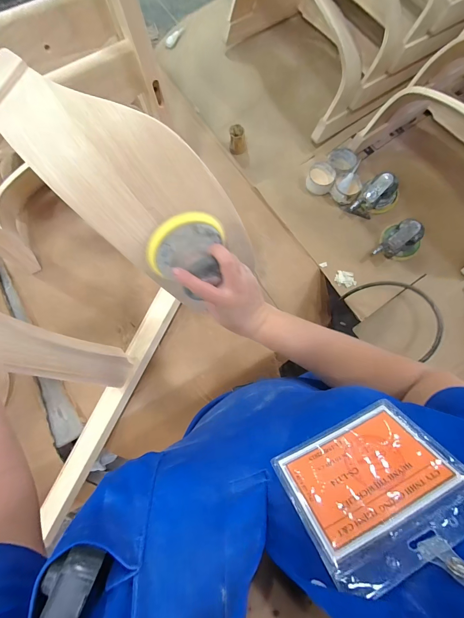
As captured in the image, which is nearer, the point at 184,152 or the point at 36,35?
the point at 184,152

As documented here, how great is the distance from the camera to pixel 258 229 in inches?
31.40

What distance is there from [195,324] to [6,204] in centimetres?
58.5

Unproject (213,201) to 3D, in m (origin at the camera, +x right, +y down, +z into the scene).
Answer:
(-0.025, -0.145, 0.391)

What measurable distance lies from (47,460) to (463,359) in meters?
1.078

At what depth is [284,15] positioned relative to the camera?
3.337ft

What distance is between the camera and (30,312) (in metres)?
0.787

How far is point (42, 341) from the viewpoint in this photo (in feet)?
1.574

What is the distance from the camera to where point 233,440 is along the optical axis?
253mm

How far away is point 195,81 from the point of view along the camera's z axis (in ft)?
3.379

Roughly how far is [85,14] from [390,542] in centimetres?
89.5

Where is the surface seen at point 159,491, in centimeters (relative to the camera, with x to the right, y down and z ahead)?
(-5.3, 13.4, 21.2)

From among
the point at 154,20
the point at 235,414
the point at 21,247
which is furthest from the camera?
the point at 154,20

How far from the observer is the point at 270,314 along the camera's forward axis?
1.387 ft

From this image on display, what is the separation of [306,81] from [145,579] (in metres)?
1.209

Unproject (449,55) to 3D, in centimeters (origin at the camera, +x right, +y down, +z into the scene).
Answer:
(53.3, -62.2, 71.1)

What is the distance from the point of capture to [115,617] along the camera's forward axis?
6.20 inches

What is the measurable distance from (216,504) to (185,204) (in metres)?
0.328

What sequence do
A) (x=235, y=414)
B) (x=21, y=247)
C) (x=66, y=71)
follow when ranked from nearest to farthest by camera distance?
(x=235, y=414), (x=66, y=71), (x=21, y=247)

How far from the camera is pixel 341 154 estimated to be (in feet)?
2.928

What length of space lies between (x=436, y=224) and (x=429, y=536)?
917 mm

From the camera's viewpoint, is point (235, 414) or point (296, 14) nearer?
point (235, 414)

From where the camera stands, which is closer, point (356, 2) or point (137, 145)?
point (137, 145)
